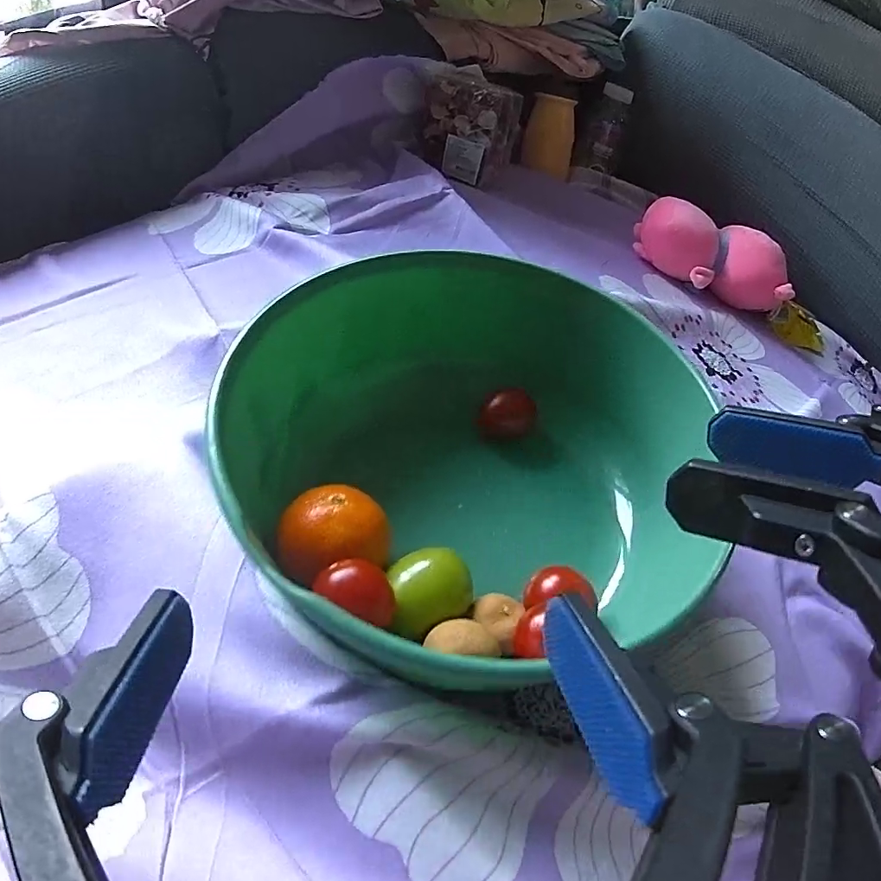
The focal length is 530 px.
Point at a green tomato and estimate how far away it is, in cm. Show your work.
Location: (432, 585)
Edge pixels: (427, 548), (433, 626)
Apparent span = sqrt((433 - 427)^2 + (626 - 548)^2) = 78 px
Physical span: about 2.9 cm
Depth = focal length * physical span / apparent span = 530 * 2.9 / 78 = 19.7 cm
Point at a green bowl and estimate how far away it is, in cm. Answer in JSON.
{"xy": [360, 382], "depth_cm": 27.5}
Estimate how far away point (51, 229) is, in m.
0.417
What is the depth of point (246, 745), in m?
0.155
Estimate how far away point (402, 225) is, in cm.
42.1
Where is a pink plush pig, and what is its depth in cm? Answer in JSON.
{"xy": [735, 261], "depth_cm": 41.8}
